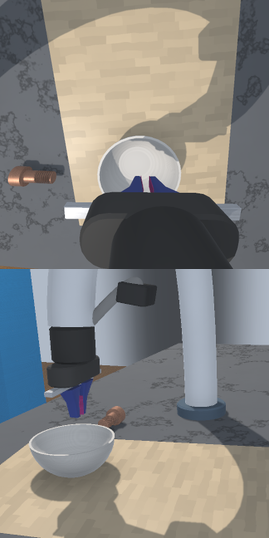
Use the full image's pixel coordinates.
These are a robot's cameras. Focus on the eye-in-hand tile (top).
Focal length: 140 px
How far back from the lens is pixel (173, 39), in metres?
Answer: ~0.199 metres
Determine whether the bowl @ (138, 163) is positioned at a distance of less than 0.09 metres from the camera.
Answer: no
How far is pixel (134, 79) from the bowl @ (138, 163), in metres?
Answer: ~0.136 metres
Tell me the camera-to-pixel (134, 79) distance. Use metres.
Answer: ~0.206 metres
